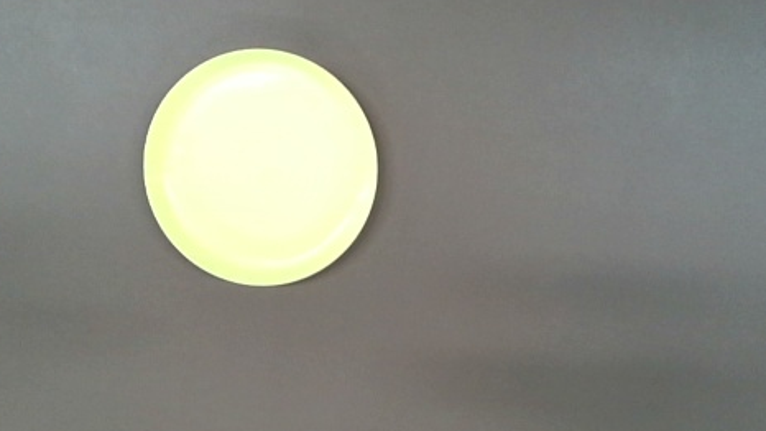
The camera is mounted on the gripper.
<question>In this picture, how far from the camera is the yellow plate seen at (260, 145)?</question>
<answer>509 mm.</answer>
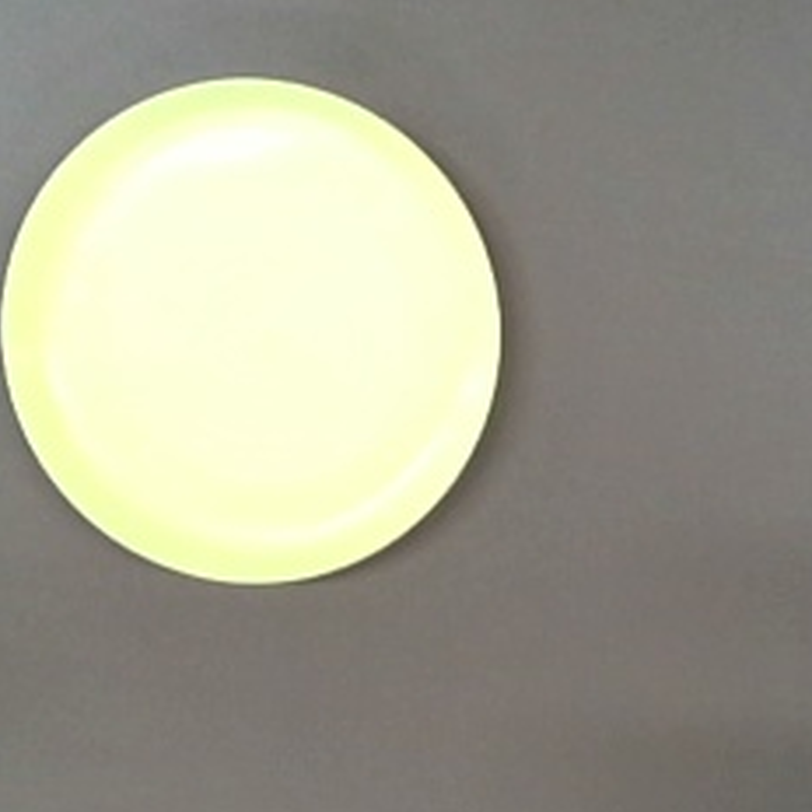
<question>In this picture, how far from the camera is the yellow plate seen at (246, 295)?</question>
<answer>510 mm.</answer>
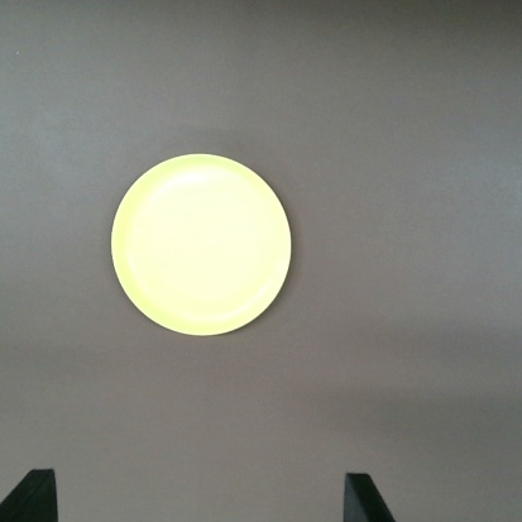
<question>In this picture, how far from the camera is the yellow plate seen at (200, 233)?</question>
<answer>513 mm.</answer>
